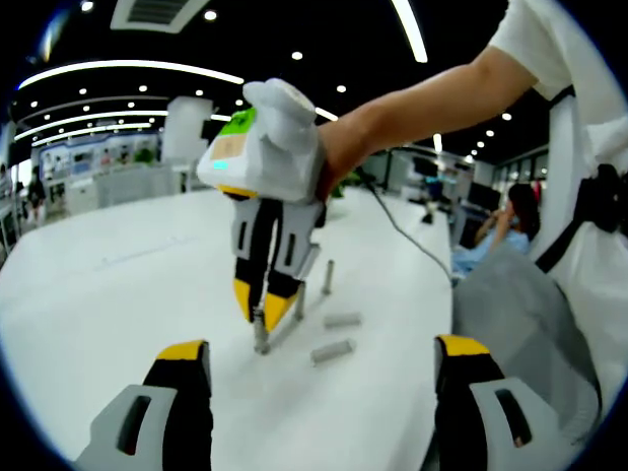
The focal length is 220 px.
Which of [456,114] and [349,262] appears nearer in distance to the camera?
[456,114]

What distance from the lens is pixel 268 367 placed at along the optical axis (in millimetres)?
193

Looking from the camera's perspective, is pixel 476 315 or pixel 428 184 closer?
pixel 476 315

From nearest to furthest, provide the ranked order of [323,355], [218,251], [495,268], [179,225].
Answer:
[323,355] < [495,268] < [218,251] < [179,225]

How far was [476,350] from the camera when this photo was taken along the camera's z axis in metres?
0.07

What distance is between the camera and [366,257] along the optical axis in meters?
0.51

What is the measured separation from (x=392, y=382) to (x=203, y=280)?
0.32m

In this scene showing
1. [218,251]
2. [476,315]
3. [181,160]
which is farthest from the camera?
[181,160]

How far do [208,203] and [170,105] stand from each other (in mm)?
5223

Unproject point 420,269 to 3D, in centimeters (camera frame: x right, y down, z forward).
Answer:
(25.9, 8.2, 47.5)

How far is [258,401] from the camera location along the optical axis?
0.499ft

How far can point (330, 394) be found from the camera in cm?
17.1

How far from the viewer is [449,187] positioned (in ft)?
16.02

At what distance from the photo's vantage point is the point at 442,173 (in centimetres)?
498.1

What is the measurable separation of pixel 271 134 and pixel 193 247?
42.3 cm

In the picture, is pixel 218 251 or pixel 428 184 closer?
pixel 218 251

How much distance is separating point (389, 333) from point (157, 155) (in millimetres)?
5736

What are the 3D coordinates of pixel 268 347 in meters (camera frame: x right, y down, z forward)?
(-0.053, 0.127, 0.218)

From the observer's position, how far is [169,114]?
12.333 ft

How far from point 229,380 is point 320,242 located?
42.9 cm

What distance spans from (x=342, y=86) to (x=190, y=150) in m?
3.90

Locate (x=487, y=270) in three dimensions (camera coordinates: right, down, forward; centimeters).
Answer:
(33.5, 6.5, 31.2)

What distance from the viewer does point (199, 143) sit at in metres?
4.61
